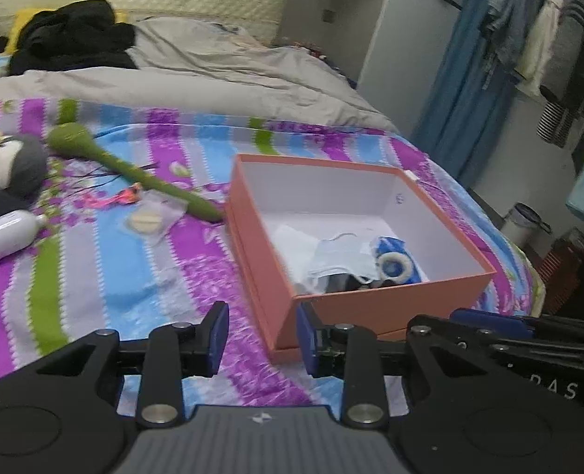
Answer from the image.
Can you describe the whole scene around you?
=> I'm looking at a bed covered in purple, blue, white and green stripes, with an open pinkish-brown box on it and a long green object lying to the left of the box. Beige and dark fabric is bunched up at the far side of the bed, and a blue curtain and hanging clothes are on the right. Black parts of my gripper fill the bottom of the view.
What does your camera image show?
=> My black gripper is in front of a bed with a colourful striped cover, on which sits an open pinkish-brown box holding a few items.
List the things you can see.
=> I can see a striped bed cover, an open box with items inside, a long green object, bunched-up fabric, a blue curtain, hanging clothes and my black gripper.
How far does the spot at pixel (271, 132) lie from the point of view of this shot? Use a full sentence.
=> In this image, the depth of the spot at pixel (271, 132) is roughly 847 millimeters.
